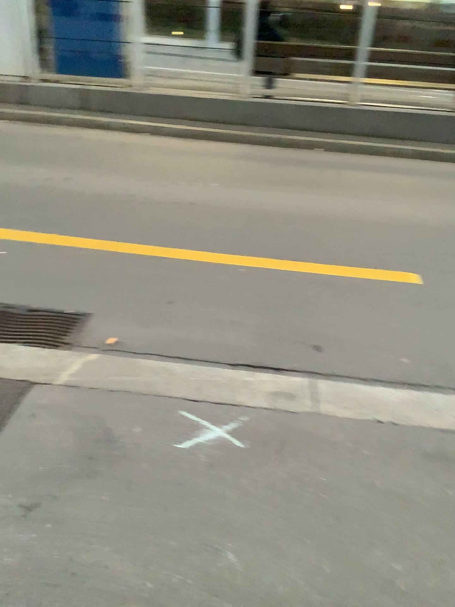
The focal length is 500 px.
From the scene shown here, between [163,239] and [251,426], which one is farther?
[163,239]

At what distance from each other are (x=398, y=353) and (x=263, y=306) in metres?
0.79

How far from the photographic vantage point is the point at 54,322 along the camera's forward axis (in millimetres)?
2658

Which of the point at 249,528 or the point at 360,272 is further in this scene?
the point at 360,272

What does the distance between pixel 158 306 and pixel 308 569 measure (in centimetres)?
173

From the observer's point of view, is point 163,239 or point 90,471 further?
point 163,239

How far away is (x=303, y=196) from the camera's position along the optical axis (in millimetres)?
4688

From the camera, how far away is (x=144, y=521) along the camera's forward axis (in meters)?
1.53

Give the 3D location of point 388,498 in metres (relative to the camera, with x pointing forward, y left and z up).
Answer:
(1.69, -0.55, -0.68)

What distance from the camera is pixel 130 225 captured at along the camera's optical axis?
151 inches

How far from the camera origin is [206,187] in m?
4.75

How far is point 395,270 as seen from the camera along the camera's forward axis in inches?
136

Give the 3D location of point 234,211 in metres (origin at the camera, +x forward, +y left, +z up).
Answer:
(4.25, -0.07, 0.73)

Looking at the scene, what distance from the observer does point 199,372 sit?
2254 millimetres

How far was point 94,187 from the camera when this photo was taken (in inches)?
178

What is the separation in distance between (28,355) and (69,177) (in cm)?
288

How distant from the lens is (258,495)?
1.65 meters

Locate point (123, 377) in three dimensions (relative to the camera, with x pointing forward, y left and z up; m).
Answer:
(2.16, 0.45, -0.34)

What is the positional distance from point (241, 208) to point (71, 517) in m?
3.18

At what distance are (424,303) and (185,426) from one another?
187 cm

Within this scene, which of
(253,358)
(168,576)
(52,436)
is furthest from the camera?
(253,358)

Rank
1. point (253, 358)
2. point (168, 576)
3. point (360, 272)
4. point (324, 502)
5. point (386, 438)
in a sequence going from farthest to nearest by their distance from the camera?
1. point (360, 272)
2. point (253, 358)
3. point (386, 438)
4. point (324, 502)
5. point (168, 576)

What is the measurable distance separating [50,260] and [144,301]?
819 millimetres
